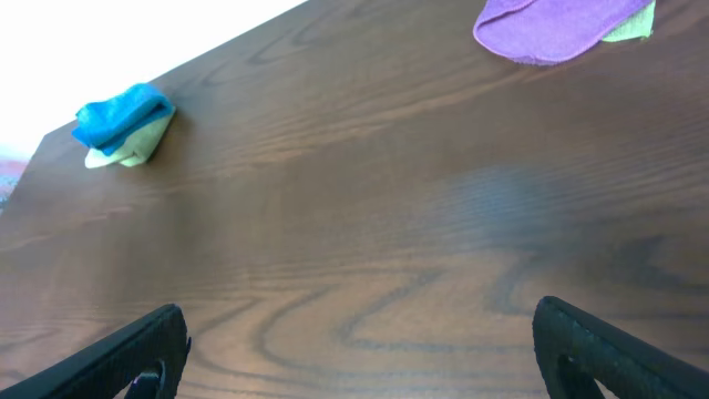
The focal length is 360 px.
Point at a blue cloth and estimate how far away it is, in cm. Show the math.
Position in the image: (112, 118)
Endpoints: (81, 141), (157, 89)
Size in the image = √((157 − 81)² + (141 − 89)²) = 92 px
Actual size ≈ 14.9 cm
Distance from the camera = focal length × actual size ÷ size in the image = 360 × 14.9 ÷ 92 = 58.3 cm
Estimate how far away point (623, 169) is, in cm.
28.5
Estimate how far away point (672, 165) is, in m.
0.271
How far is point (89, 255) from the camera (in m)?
0.572
